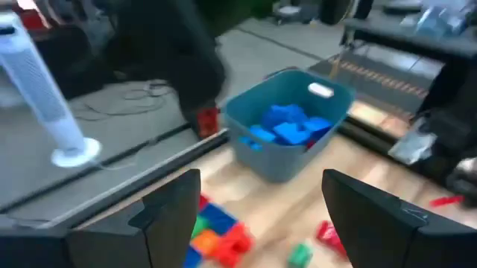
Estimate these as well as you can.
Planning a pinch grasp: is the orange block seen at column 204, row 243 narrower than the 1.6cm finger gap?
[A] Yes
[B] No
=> [B] No
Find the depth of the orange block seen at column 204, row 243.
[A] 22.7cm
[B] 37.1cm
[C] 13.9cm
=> [B] 37.1cm
